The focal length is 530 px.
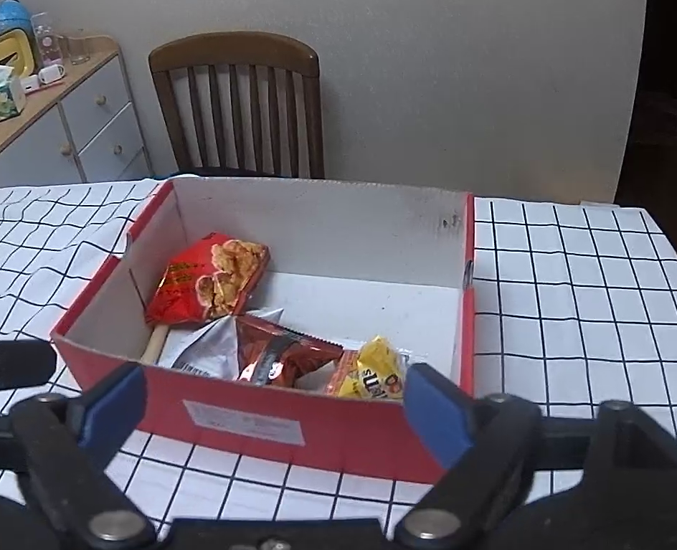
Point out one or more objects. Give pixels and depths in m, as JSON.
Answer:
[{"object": "silver packet", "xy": [204, 351], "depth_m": 0.420}, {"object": "dark red packet", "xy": [282, 358], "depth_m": 0.381}, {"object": "wooden chair", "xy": [239, 103], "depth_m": 1.252}, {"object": "sideboard", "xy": [53, 125], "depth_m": 0.953}, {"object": "red snack bag", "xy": [211, 279], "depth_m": 0.451}, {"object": "red cardboard box", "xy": [290, 429], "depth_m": 0.333}]

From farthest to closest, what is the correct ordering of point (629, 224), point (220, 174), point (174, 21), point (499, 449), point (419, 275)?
point (220, 174) > point (174, 21) > point (629, 224) > point (419, 275) > point (499, 449)

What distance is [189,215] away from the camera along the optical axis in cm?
50.9

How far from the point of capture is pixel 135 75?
48.64 inches

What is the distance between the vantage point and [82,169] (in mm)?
1077

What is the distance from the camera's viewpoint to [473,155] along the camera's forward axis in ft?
4.295

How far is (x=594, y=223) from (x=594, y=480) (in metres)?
0.573

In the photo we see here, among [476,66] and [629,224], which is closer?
[629,224]

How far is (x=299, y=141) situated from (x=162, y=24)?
449 mm

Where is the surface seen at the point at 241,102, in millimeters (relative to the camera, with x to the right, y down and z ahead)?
(-235, -426, 1253)

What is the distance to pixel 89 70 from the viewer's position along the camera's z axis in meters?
1.066

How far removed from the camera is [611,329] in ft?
1.486

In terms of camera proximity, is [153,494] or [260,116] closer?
[153,494]

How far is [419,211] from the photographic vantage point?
460 mm

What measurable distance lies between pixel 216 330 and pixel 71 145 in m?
0.834

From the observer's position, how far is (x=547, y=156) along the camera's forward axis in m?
1.284

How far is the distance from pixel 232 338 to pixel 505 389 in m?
0.229

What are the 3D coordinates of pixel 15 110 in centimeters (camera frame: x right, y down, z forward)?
(-63.8, -32.6, 88.5)
